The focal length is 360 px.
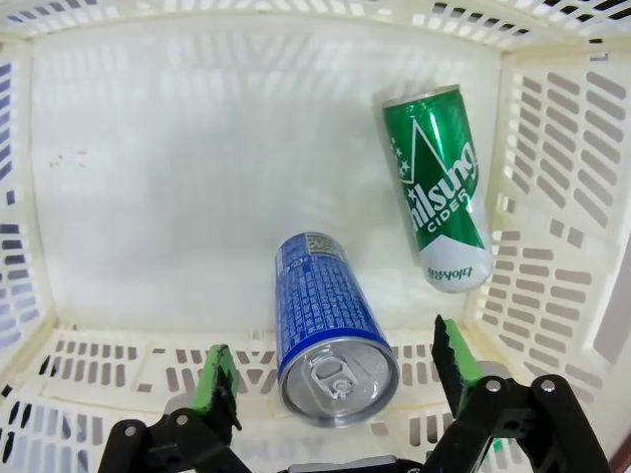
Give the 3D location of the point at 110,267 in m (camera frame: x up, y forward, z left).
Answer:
(-0.023, 0.249, 0.158)

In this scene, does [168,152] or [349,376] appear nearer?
[349,376]

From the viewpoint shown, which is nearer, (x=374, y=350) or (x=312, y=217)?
(x=374, y=350)

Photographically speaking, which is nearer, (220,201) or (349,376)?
(349,376)

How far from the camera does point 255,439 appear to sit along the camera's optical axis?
0.180 meters

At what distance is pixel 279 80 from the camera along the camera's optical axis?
0.728ft

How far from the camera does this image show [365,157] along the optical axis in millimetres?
245

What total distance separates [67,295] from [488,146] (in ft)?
1.175

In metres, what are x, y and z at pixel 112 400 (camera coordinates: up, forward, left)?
(-0.104, 0.190, 0.129)

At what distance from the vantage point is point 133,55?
20.3 centimetres

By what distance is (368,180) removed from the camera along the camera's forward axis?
0.251 m

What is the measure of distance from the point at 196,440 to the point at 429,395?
0.180m

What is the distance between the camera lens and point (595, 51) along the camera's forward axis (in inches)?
5.50

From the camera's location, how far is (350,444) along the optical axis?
7.03 inches

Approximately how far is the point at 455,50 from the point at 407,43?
3.8 centimetres

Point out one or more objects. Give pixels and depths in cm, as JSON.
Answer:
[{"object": "blue can", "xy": [321, 307], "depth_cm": 16.3}, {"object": "Shopping basket", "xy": [247, 175], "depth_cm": 24.1}]

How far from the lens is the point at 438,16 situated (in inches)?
7.16

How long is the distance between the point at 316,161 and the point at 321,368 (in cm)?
14.4
